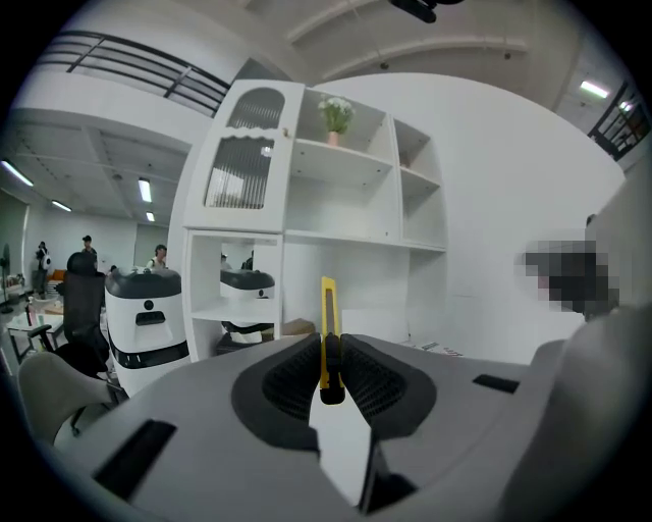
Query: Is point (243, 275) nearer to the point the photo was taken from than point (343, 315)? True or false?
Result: false
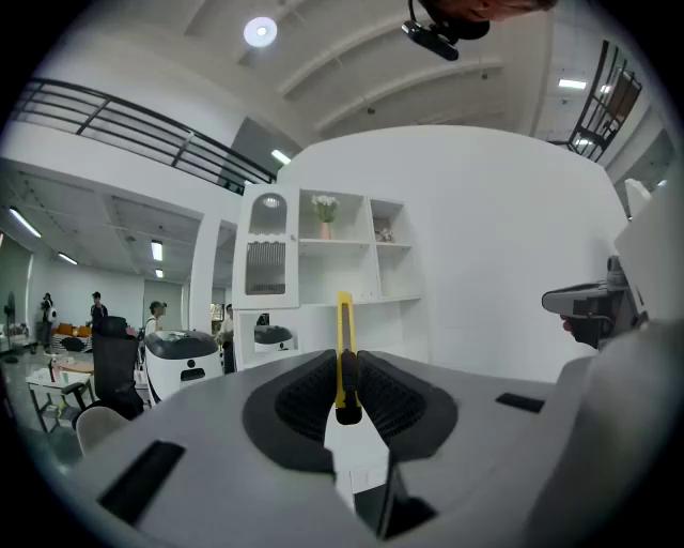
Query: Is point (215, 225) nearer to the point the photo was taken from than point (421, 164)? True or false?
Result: false
